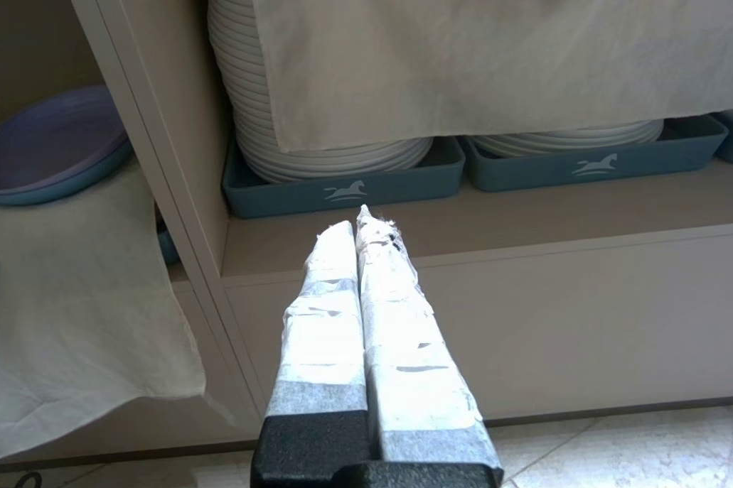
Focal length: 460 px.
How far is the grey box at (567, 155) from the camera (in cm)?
46.9
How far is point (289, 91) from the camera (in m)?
0.406
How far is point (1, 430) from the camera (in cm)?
48.1
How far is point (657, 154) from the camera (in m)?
0.462
